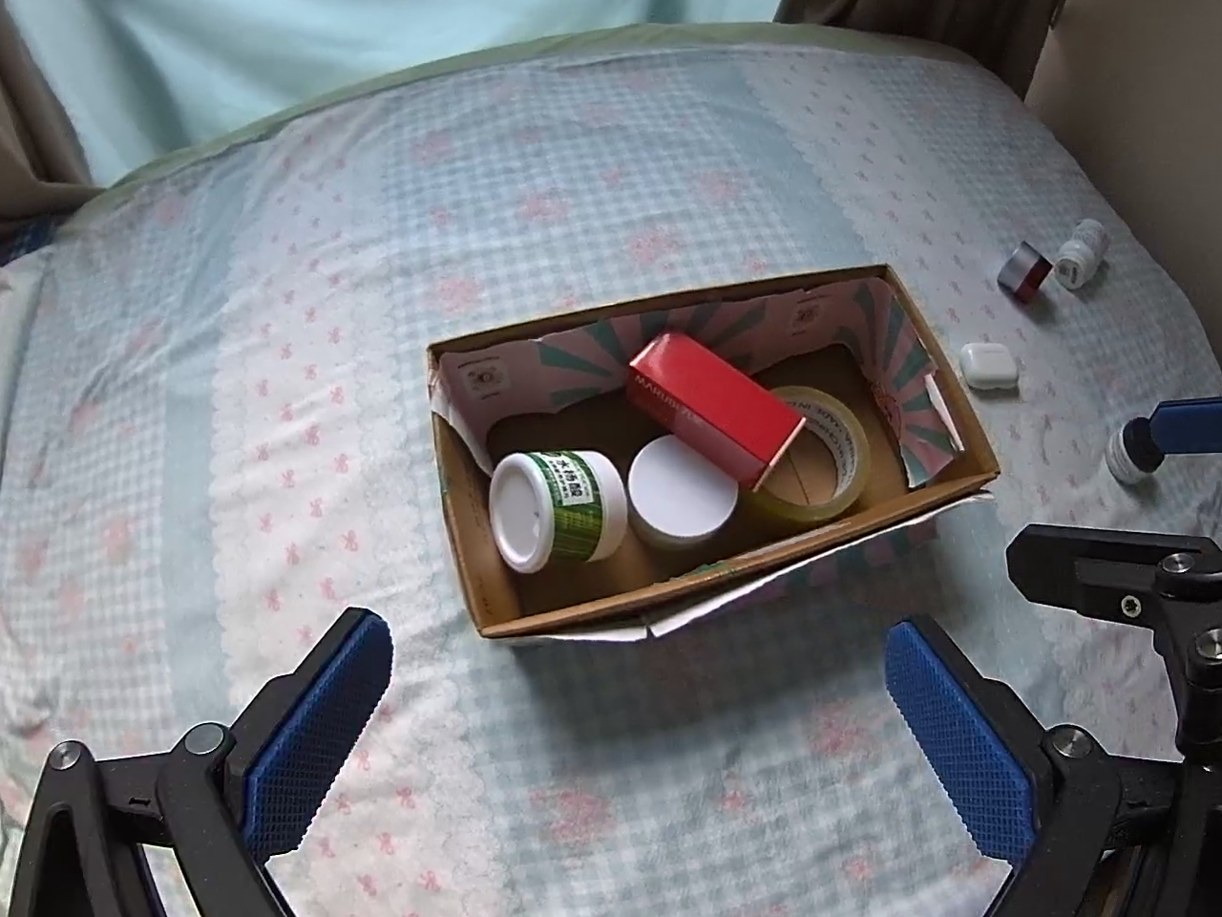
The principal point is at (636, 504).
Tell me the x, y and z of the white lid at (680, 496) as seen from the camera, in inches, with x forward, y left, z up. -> (14.3, -1.0, -1.1)
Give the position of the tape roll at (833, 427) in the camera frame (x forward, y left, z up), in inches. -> (15.9, -5.4, 0.6)
